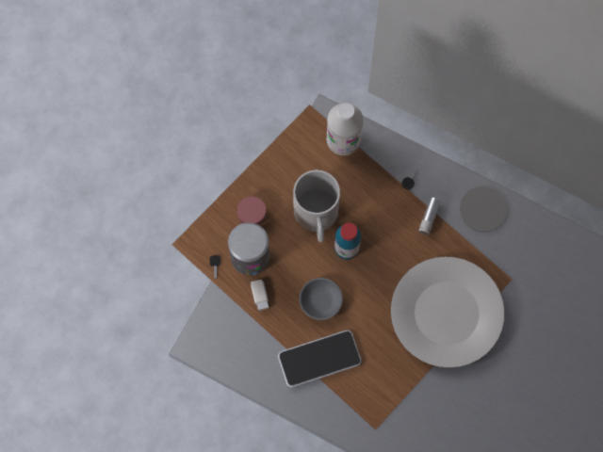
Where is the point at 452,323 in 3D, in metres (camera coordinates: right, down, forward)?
(0.282, 0.182, 2.680)

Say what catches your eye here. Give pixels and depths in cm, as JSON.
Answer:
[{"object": "can", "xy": [249, 249], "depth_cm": 261.1}, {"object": "phone", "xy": [319, 359], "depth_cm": 265.7}]

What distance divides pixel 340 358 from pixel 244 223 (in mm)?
307

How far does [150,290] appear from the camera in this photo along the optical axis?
3366 millimetres

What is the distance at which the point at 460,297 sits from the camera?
2694mm

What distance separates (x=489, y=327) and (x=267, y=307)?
1.361 feet

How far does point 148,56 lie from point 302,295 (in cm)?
107.5

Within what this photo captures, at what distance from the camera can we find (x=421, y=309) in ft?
8.82

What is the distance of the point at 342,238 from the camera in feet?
8.62

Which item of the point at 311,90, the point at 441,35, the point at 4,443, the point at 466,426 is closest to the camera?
the point at 466,426

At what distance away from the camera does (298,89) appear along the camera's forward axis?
350.8cm

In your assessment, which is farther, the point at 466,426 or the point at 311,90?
the point at 311,90

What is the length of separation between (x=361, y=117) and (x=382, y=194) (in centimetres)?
16.8

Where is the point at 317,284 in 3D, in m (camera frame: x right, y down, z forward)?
(0.029, 0.110, 2.697)

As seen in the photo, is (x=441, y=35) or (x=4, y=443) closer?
(x=441, y=35)

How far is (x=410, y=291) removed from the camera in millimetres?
2690

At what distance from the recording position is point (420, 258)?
8.923 feet

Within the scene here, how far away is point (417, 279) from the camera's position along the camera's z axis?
2.70 m
